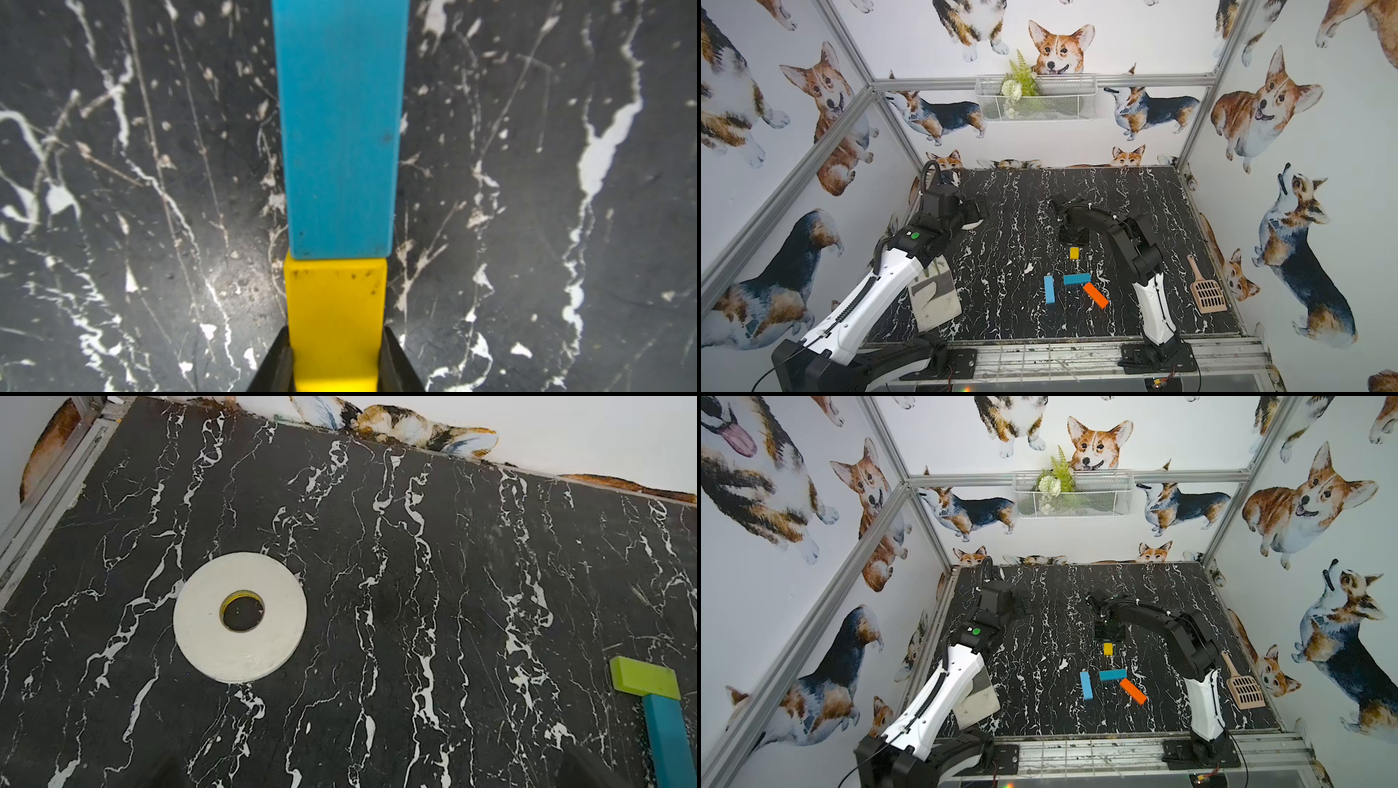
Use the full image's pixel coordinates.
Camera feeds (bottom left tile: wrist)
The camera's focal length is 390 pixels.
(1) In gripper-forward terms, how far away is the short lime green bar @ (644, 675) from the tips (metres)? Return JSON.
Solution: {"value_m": 0.231}
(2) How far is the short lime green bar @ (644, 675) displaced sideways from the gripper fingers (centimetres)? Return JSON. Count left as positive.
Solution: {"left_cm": -27.4}
